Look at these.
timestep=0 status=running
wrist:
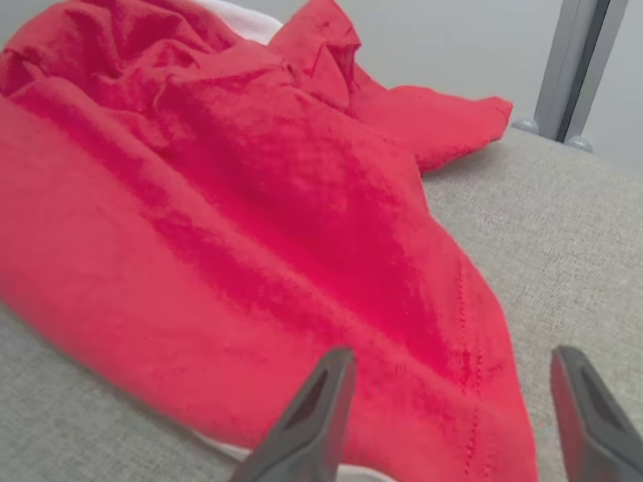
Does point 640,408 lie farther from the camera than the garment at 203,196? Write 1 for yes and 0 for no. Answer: 0
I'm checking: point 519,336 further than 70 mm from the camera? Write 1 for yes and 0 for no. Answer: 1
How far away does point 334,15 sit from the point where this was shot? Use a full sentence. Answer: Point 334,15 sits 277 mm from the camera.
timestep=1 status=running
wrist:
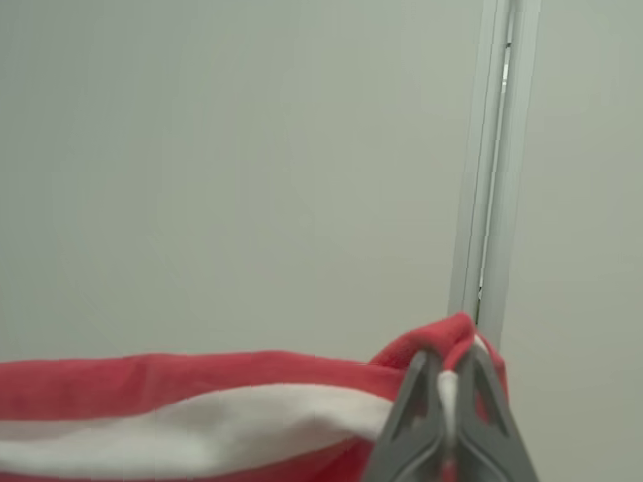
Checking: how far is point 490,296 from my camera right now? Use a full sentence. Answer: In camera coordinates, point 490,296 has a depth of 600 mm.
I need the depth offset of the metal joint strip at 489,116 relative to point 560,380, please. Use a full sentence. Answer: Relative to point 560,380, the metal joint strip at 489,116 is further back by 97 mm.
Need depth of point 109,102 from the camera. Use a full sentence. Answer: Point 109,102 is at a depth of 910 mm.
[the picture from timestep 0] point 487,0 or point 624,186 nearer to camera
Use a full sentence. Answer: Weighing point 487,0 against point 624,186 for camera distance, the nearer is point 624,186.
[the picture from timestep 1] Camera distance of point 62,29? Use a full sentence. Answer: From where the picture was taken, point 62,29 is about 979 mm away.
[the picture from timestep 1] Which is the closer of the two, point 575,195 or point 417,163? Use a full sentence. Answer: Weighing point 575,195 against point 417,163 for camera distance, the nearer is point 575,195.
